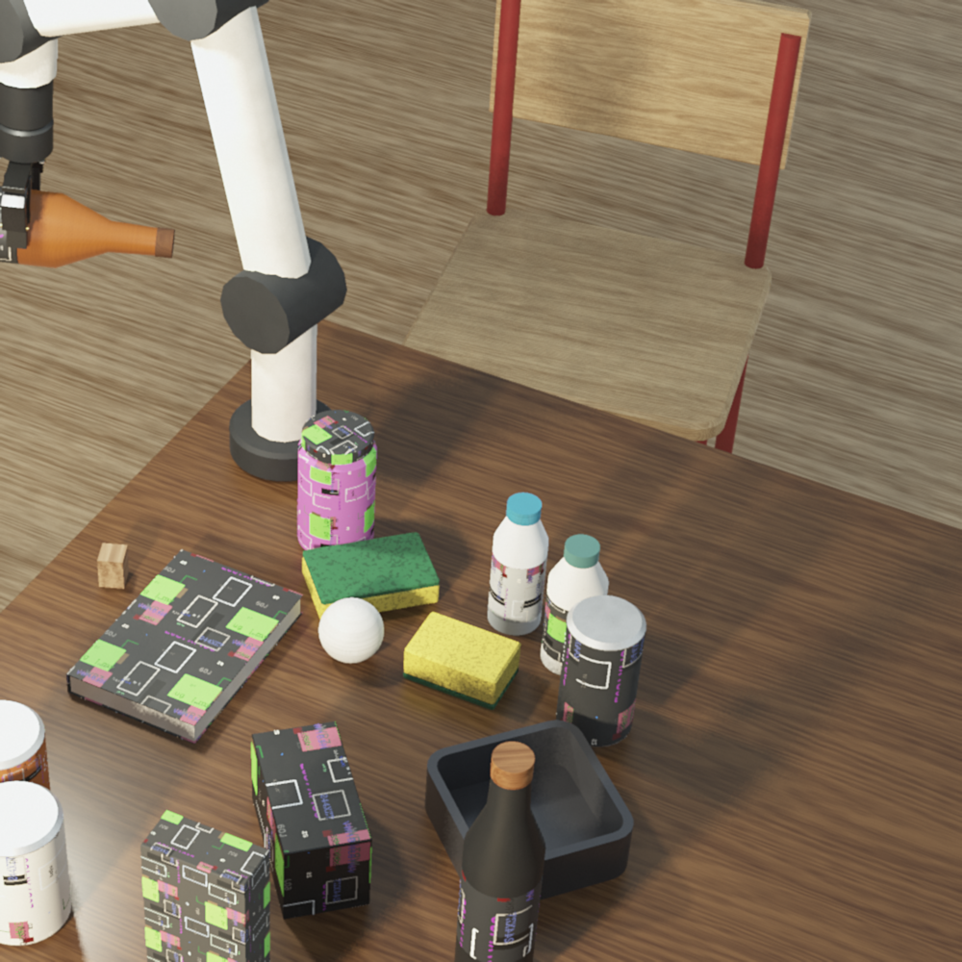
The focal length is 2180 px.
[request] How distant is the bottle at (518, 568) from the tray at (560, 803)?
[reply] 0.22 m.
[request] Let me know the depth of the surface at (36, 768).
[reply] 1.68 m.
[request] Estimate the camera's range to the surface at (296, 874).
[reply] 1.67 m.
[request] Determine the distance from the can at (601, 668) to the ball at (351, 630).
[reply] 0.23 m.
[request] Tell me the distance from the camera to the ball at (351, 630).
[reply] 1.88 m.
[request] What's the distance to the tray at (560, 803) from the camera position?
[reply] 1.80 m.
